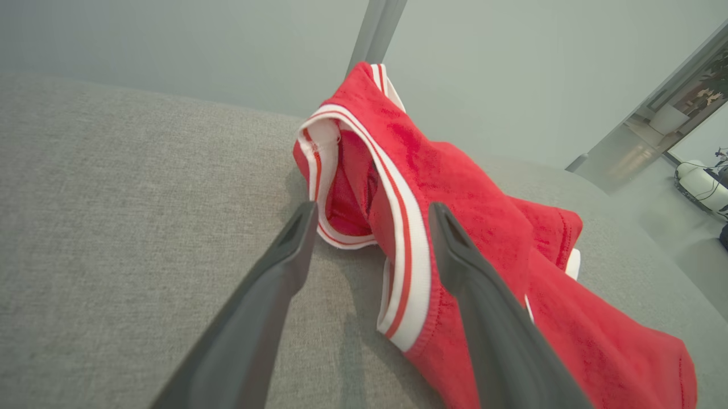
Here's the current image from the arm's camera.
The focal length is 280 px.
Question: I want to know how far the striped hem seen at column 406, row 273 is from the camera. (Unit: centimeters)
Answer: about 12.2 cm

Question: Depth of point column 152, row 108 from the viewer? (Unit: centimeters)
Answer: about 22.4 cm

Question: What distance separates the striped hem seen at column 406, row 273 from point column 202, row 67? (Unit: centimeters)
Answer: about 52.7 cm

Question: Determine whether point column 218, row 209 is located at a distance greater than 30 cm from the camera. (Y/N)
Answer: N

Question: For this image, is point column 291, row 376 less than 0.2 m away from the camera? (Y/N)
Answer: Y

